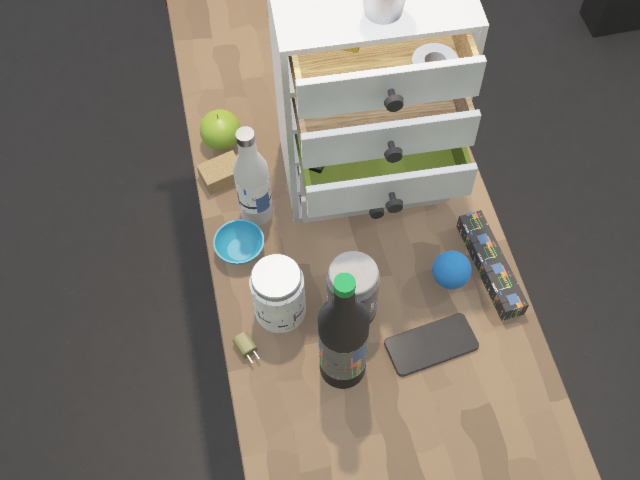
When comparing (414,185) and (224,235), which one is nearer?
(414,185)

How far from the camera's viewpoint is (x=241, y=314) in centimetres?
134.1

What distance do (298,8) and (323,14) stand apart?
0.038m

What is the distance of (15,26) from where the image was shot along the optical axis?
302.9 cm

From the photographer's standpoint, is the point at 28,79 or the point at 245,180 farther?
the point at 28,79

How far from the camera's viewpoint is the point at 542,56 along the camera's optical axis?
290.4cm

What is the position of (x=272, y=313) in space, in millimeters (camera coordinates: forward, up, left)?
(1251, -118, 76)

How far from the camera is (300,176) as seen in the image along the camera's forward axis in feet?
4.248

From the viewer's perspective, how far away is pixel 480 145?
269.7 centimetres

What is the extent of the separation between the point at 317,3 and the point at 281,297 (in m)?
0.442

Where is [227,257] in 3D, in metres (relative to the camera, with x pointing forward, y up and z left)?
(1.390, -0.031, 0.165)

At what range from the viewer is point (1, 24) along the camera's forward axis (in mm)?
3036

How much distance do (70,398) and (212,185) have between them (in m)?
1.110

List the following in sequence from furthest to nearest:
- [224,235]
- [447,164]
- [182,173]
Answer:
1. [182,173]
2. [224,235]
3. [447,164]

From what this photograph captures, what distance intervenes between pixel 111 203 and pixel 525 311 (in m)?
1.666

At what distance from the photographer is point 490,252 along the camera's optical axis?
135.3 centimetres

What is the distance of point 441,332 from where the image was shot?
1309 mm

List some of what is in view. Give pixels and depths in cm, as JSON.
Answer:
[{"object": "box", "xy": [218, 172], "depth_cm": 145.3}, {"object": "plug", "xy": [245, 345], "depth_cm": 128.6}]
